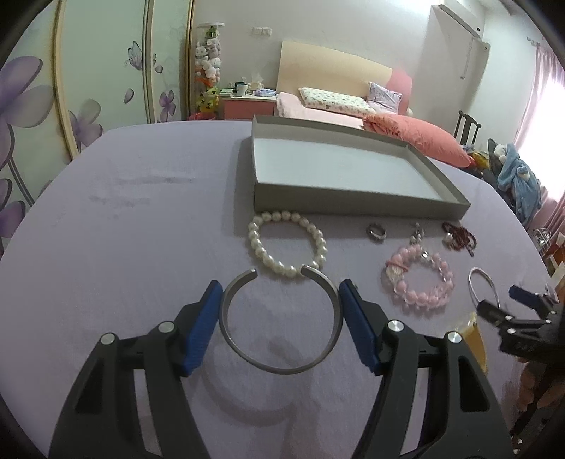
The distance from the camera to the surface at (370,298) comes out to 16.0 cm.
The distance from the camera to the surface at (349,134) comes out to 36.0 cm.
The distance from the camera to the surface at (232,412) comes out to 9.2 cm.
